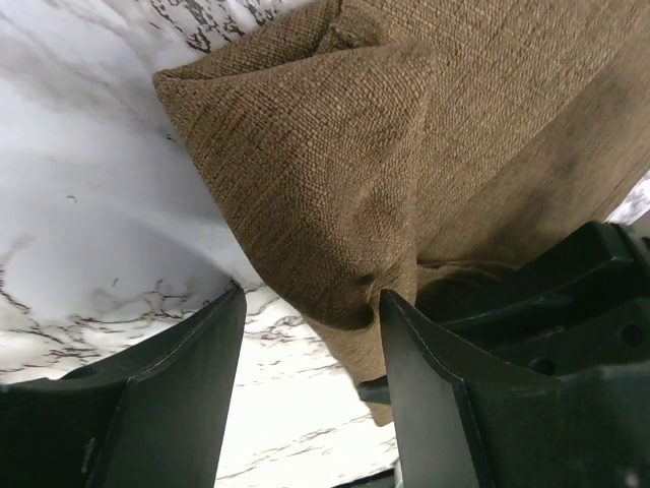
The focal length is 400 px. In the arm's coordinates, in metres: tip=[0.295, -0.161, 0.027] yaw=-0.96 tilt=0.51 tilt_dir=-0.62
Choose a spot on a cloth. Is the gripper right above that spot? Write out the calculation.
Cloth: at (407, 146)
Going straight down, the gripper lands at: (310, 299)
Error right in the image ≈ 0.024 m
Error up in the image ≈ 0.062 m
Image right, in the arm's axes = (cos(yaw), sin(yaw)) = (cos(-0.96), sin(-0.96)) = (0.574, -0.819)
Image up, in the arm's axes = (-sin(yaw), cos(yaw)) = (0.819, 0.574)
Move = error right * image right + error up * image up = 0.024 * (0.574, -0.819) + 0.062 * (0.819, 0.574) = (0.065, 0.016) m
New position = tip + move = (0.295, -0.161) + (0.065, 0.016) = (0.360, -0.145) m
Distance to move = sqrt(0.065^2 + 0.016^2) = 0.067 m
Lined up (within 0.02 m)? 0.067 >= 0.02, so no
